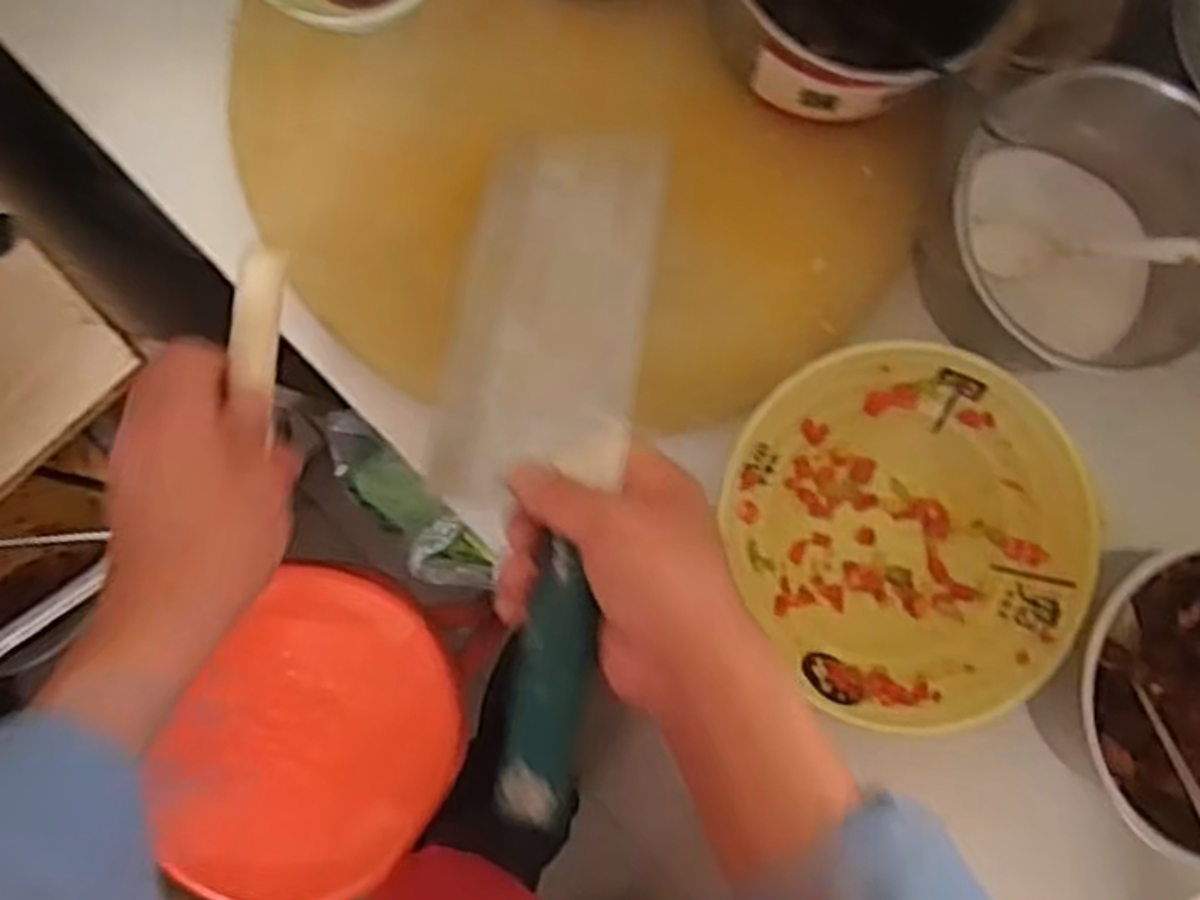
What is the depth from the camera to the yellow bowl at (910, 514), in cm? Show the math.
Opposite edges: (910, 341), (910, 733)
True size across the view ≈ 21.1 cm
Apparent size = 733 - 341 = 392 px
Focal length ≈ 1040 px
Depth = focal length · true size / apparent size = 1040 · 21.1 / 392 = 56.0 cm
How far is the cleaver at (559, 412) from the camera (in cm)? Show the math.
Opposite edges: (606, 136), (503, 818)
True size across the view ≈ 32.9 cm
Apparent size = √((606 - 503)² + (818 - 136)²) = 690 px
Depth = focal length · true size / apparent size = 1040 · 32.9 / 690 = 49.6 cm
